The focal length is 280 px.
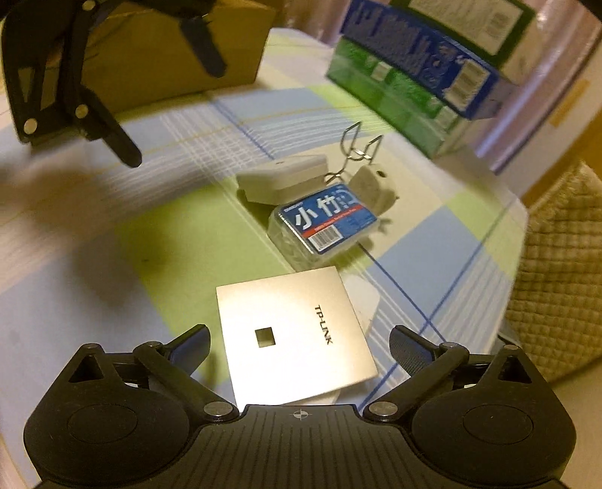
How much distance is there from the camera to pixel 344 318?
173mm

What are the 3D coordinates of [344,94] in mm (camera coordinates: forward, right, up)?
(429, 78, 288)

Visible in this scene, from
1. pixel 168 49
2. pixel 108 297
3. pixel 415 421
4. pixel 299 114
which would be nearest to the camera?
pixel 415 421

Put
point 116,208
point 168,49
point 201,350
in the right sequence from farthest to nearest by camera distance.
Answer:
point 168,49, point 116,208, point 201,350

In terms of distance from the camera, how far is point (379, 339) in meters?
0.204

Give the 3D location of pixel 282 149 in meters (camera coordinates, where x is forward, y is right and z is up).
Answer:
(0.292, -0.018, 0.120)

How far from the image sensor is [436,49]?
0.282 m

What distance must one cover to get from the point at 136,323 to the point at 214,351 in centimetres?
5.4

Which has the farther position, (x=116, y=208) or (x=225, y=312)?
(x=116, y=208)

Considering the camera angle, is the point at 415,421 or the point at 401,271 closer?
the point at 415,421

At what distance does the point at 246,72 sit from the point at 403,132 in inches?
10.20

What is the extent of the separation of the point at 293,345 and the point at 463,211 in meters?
0.326

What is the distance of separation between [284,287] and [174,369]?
0.365 ft

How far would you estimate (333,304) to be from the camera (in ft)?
0.583

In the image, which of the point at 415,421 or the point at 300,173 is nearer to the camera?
the point at 415,421

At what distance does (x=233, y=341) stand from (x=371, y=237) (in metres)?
0.163

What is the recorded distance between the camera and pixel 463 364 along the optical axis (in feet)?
0.249

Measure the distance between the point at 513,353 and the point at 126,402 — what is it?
112 millimetres

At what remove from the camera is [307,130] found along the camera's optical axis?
12.88 inches

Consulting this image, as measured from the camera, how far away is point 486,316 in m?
0.254

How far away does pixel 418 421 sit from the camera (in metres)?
0.050

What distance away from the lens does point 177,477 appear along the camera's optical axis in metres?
0.035

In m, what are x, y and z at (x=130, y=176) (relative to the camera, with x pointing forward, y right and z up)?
(0.212, -0.151, 0.075)
